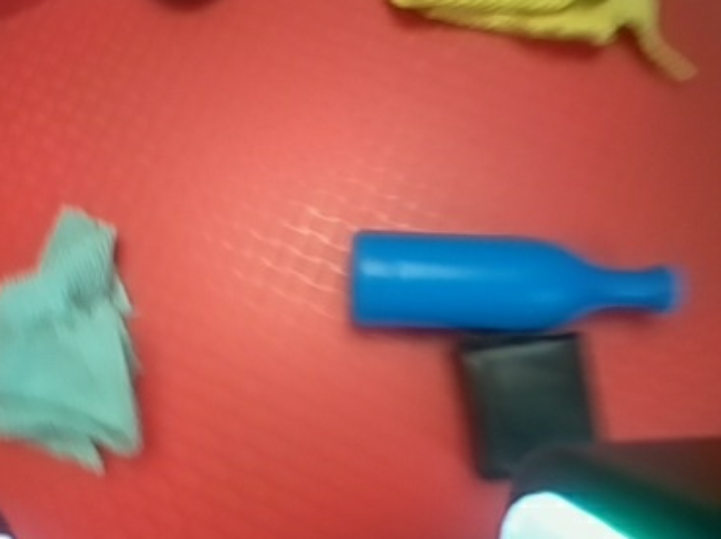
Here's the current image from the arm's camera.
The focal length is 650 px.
> Has the cloth at pixel (61, 346) got more than 30cm of space between it and the camera? Yes or no?
no
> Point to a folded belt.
no folded belt in this image
> Compute the depth of pixel (299, 526) in camera coordinates. A rough figure will do.
23cm
